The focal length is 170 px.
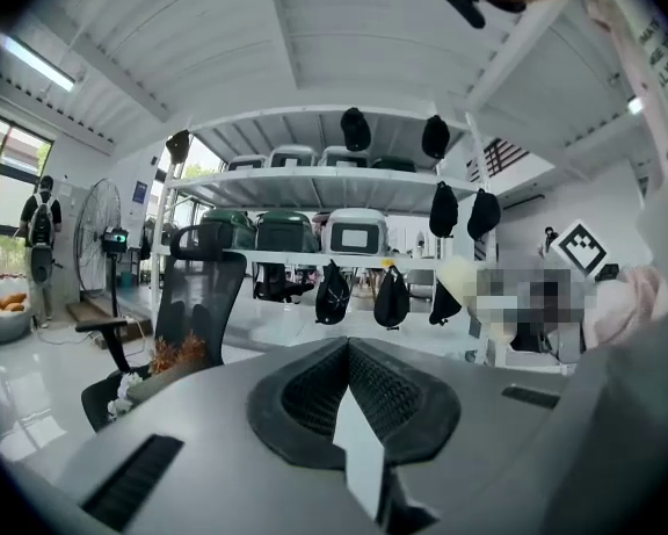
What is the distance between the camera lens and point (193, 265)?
2.266 feet

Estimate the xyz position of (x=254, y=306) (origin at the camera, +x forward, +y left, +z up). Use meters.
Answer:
(1.177, 0.560, -0.282)

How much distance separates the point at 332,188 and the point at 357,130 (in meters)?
0.365

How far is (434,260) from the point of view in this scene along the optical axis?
724 millimetres

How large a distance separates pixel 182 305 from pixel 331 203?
3.646 ft

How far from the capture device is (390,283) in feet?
2.263

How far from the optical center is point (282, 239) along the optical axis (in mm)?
890

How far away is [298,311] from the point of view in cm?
119.5

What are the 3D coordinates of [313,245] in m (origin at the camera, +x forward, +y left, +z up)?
(0.962, 0.113, 0.122)

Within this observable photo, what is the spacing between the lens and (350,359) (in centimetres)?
10.4

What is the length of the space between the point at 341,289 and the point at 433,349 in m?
0.524

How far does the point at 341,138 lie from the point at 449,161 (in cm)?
91.9

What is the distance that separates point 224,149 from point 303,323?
144.7 cm

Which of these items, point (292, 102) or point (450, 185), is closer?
point (450, 185)

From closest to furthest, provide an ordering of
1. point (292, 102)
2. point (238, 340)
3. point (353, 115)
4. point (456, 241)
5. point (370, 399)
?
point (370, 399) < point (353, 115) < point (238, 340) < point (456, 241) < point (292, 102)

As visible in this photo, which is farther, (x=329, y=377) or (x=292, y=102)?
(x=292, y=102)

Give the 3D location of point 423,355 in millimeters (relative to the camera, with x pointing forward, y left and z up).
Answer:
(81, -47, -47)

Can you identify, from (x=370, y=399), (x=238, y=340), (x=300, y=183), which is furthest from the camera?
(x=300, y=183)

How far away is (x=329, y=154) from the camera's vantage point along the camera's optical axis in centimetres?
86.6

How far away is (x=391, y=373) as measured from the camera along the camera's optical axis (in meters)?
0.072

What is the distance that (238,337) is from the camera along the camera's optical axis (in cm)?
78.5

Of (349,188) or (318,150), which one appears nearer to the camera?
(349,188)

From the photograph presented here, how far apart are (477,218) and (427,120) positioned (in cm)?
62.8
